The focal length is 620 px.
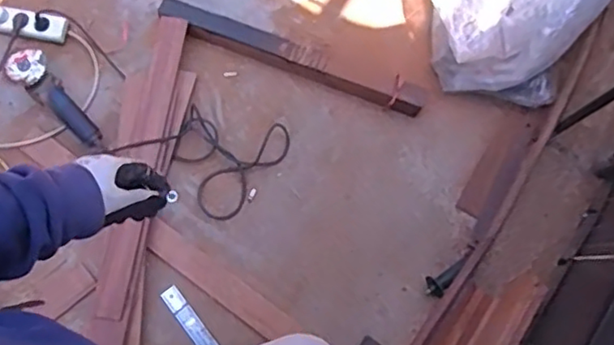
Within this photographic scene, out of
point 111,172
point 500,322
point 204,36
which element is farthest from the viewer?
point 204,36

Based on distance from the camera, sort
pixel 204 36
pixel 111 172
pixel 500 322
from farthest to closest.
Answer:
1. pixel 204 36
2. pixel 500 322
3. pixel 111 172

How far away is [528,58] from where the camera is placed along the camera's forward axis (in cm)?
136.2

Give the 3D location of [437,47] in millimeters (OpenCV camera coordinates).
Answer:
(295, -289, 1480)

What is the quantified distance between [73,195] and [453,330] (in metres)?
0.923

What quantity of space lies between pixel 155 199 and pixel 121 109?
826mm

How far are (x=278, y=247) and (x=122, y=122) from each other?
0.445 m

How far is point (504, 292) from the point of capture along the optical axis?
1.293 metres

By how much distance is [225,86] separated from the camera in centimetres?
139.7

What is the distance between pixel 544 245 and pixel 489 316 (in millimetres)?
223

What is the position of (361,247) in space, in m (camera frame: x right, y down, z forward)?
(0.112, 0.163, 1.368)

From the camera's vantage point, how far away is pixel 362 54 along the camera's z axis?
1.466 meters

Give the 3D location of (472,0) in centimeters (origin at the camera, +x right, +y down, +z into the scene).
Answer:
(34.2, -36.3, 136.0)

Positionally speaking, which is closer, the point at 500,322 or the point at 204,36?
the point at 500,322

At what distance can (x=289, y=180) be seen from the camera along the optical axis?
4.525 feet

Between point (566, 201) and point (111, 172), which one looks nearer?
point (111, 172)

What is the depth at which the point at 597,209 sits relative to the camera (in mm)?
1418

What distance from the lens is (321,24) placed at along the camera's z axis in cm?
148.0

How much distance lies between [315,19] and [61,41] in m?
0.602

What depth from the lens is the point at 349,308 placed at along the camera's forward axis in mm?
1337

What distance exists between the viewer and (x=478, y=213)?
140.5cm

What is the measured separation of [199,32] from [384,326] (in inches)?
29.70

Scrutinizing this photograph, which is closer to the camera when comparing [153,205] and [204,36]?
[153,205]
